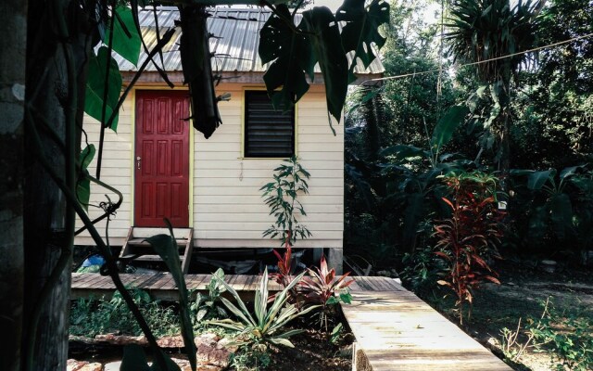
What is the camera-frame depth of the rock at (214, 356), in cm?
380.9
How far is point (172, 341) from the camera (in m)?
3.955
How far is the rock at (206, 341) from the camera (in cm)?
409.0
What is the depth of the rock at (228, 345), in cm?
409.4
